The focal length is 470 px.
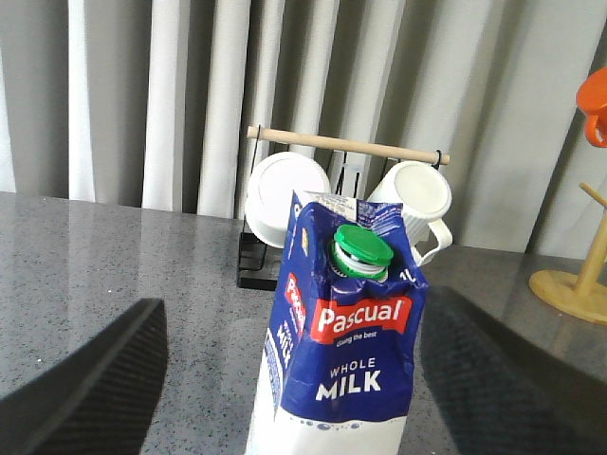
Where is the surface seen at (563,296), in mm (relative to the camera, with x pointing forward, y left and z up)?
(631, -348, -117)

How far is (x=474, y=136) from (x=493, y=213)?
128mm

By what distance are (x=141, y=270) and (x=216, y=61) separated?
295mm

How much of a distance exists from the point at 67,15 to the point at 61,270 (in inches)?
14.54

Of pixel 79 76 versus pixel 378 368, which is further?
pixel 79 76

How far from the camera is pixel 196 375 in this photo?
15.53 inches

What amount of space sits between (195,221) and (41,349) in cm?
31.3

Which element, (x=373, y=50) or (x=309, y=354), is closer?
(x=309, y=354)

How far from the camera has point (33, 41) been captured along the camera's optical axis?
638 mm

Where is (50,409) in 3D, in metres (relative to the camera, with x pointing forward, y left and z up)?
(0.069, 0.037, -0.029)

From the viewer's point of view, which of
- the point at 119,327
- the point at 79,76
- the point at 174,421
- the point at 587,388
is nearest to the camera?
the point at 587,388

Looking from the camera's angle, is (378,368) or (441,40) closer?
(378,368)

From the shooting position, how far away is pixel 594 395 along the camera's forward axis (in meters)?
0.07

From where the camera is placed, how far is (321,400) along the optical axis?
21.8 cm

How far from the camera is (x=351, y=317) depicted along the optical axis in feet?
0.70

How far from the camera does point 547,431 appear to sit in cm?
6.4

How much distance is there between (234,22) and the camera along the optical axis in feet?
2.01

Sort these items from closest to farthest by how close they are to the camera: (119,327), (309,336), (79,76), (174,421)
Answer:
(119,327) → (309,336) → (174,421) → (79,76)

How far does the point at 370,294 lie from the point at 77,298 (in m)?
0.36

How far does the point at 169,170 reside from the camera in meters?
0.69

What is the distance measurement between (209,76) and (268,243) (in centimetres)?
28.1

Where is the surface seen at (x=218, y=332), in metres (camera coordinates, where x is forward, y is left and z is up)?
(0.453, 0.082, -0.120)

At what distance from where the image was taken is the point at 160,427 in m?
0.34
